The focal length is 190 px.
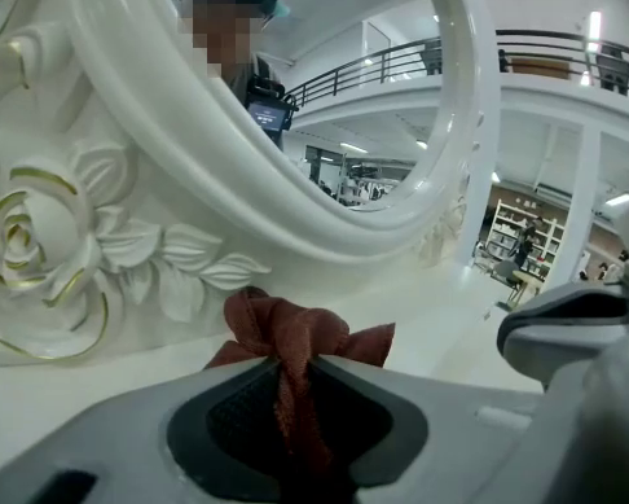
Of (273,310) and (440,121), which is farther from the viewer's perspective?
(440,121)

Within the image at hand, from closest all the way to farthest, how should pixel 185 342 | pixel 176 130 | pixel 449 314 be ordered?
pixel 176 130 → pixel 185 342 → pixel 449 314

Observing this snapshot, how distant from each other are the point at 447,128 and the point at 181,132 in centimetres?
39.7

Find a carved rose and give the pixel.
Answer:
[22, 246]

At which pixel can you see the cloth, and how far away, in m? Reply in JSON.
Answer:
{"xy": [300, 328], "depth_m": 0.113}

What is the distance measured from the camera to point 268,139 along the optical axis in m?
0.093

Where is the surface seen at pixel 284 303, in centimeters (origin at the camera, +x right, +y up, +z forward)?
(-2.0, -3.5, 12.8)

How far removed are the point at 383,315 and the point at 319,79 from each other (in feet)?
19.634

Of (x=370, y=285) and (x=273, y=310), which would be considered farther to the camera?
(x=370, y=285)

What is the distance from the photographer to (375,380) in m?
0.077

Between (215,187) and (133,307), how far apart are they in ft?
0.287

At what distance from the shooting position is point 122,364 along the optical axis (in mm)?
84

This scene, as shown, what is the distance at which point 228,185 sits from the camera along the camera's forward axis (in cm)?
8.7

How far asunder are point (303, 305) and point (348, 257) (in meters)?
0.062

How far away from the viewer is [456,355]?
16.1cm

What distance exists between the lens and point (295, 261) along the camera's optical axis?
0.151 metres

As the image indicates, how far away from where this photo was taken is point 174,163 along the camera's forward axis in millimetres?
70

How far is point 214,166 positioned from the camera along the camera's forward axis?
0.080m

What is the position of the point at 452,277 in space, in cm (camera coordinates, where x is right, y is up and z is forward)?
(28.1, -5.0, 35.9)
